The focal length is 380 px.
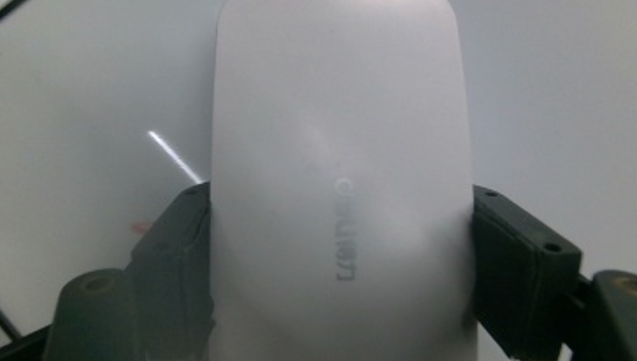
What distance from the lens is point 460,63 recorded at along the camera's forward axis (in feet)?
0.292

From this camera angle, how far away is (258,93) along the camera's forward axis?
84mm

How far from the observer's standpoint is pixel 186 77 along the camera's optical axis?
11.8cm

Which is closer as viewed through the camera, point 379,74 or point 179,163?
point 379,74

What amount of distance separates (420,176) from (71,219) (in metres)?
0.099

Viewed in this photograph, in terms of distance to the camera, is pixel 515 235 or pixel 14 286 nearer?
pixel 515 235

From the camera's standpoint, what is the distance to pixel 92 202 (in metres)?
0.110

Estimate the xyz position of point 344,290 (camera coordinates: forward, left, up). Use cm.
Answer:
(8.0, -0.5, -2.3)

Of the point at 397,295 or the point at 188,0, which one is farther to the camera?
the point at 188,0

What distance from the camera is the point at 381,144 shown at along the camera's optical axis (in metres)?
0.084

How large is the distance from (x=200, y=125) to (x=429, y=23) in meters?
0.070

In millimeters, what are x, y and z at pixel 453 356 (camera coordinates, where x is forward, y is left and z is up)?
(83, -29, -38)

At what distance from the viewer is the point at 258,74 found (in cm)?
8.5

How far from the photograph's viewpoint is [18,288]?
4.15 inches

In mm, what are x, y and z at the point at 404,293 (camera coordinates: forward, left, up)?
(81, -18, -24)

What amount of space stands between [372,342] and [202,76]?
0.090 m

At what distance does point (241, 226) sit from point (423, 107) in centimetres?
4.8

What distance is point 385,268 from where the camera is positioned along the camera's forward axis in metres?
0.081

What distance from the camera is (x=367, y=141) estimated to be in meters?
0.084

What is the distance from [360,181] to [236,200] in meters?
0.027
